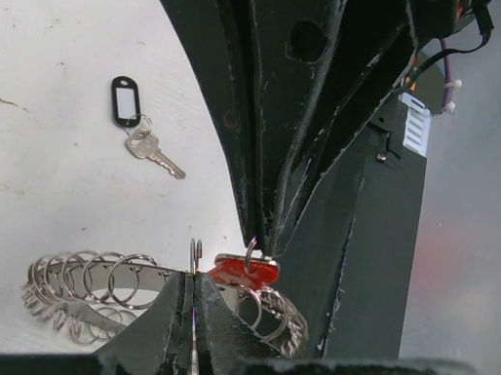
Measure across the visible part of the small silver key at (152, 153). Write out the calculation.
Actual size ≈ 4.9 cm
Opposite edges: (133, 133), (177, 178)
Size in pixels = √((177 − 133)² + (178 − 133)²) = 63 px
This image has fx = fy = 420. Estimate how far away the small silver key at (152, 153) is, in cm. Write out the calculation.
Depth = focal length × actual size ÷ size in pixels = 420 × 4.9 ÷ 63 = 32.7 cm
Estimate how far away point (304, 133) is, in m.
0.107
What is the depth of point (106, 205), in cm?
30.2
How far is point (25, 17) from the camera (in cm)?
32.8
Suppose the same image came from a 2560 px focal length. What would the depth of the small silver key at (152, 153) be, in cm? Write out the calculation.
Depth = focal length × actual size ÷ size in pixels = 2560 × 4.9 ÷ 63 = 199.1 cm
